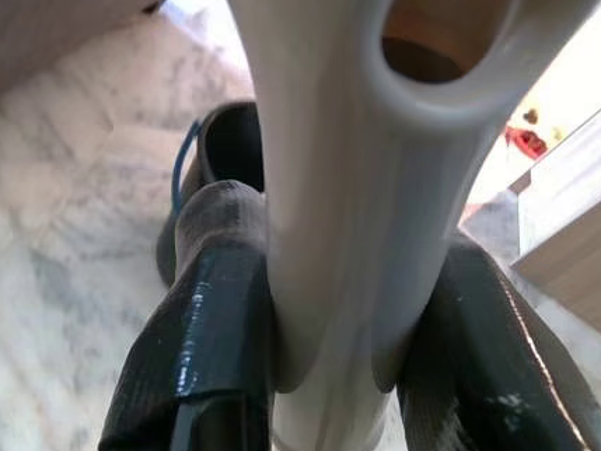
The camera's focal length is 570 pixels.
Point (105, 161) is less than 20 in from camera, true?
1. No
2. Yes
1.
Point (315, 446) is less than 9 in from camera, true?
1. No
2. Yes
2.
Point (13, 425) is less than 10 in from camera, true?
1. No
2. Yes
1.
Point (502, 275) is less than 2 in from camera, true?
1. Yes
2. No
2.
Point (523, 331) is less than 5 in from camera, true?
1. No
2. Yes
2.
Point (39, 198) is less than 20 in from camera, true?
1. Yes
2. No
2.
